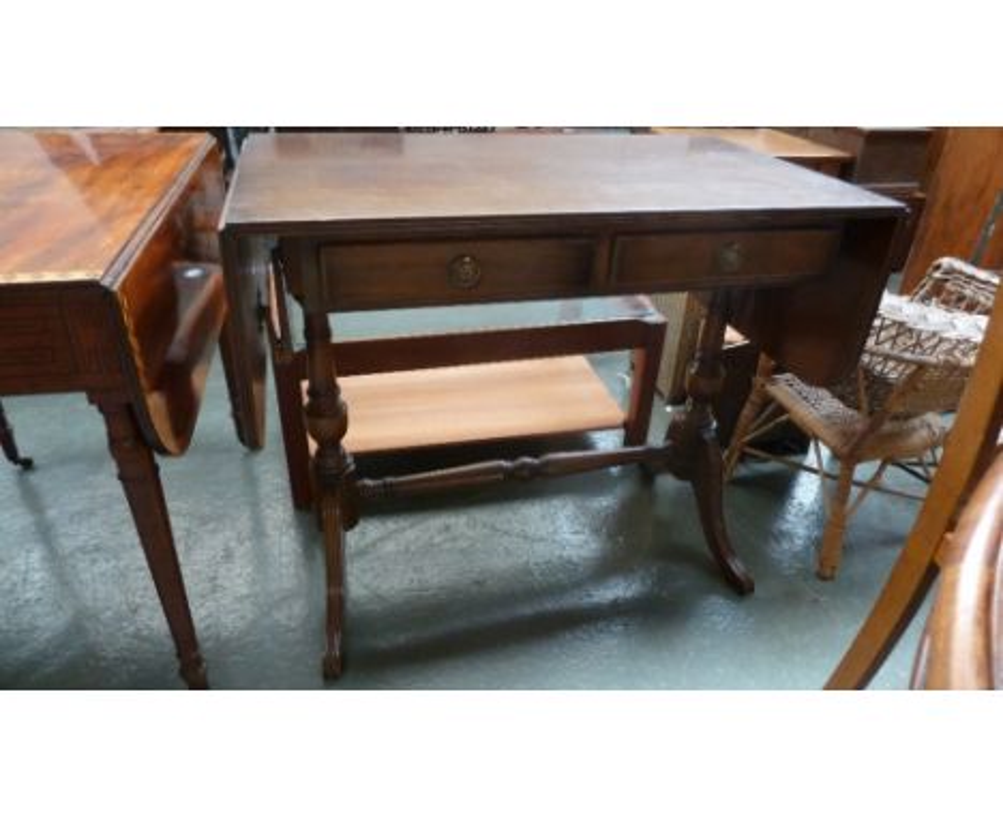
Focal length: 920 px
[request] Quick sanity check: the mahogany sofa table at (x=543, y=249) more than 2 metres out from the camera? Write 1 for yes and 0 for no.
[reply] 0
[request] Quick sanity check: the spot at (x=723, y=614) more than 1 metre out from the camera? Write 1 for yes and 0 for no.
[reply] 1
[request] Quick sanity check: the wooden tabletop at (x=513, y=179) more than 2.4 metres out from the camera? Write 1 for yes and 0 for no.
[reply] 0
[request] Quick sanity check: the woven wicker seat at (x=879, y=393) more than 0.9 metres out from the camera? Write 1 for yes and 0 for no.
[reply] 1
